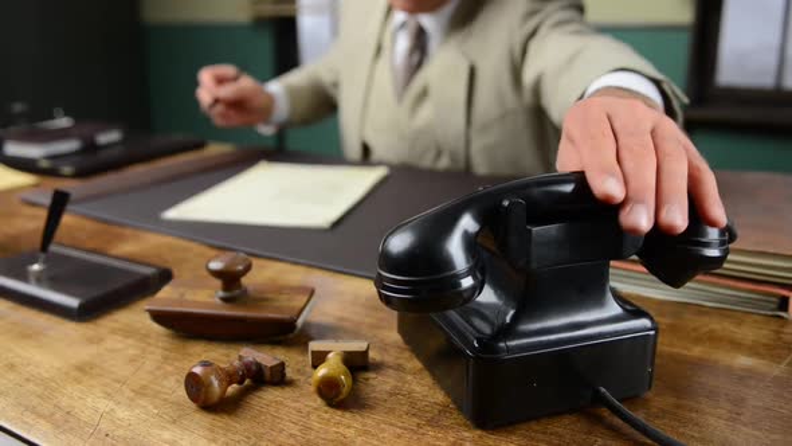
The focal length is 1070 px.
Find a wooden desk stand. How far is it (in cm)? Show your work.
Location: (230, 304)
Edge pixels: (149, 302), (309, 306)
Size in pixels = sqrt((309 - 149)**2 + (306 - 302)**2) = 160 px
Actual size ~ 11.5 cm
Depth = focal length * actual size / size in pixels = 1070 * 11.5 / 160 = 76.9 cm
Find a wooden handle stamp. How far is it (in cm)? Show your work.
Location: (236, 372)
Edge pixels: (184, 388), (282, 362)
Size in pixels = sqrt((282 - 184)**2 + (388 - 362)**2) = 101 px
Actual size ~ 6.6 cm
Depth = focal length * actual size / size in pixels = 1070 * 6.6 / 101 = 69.9 cm
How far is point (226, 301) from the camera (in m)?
0.780
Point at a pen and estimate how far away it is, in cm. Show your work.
Location: (50, 229)
Edge pixels: (35, 274), (62, 191)
Size in pixels = sqrt((62 - 35)**2 + (274 - 191)**2) = 87 px
Actual size ~ 7.1 cm
Depth = focal length * actual size / size in pixels = 1070 * 7.1 / 87 = 87.3 cm
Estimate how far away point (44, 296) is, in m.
0.831
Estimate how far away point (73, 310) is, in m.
0.812
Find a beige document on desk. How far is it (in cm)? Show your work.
Location: (282, 196)
Edge pixels: (161, 215), (387, 175)
Size in pixels = sqrt((387 - 161)**2 + (215 - 175)**2) = 230 px
Actual size ~ 24.1 cm
Depth = focal length * actual size / size in pixels = 1070 * 24.1 / 230 = 112.1 cm
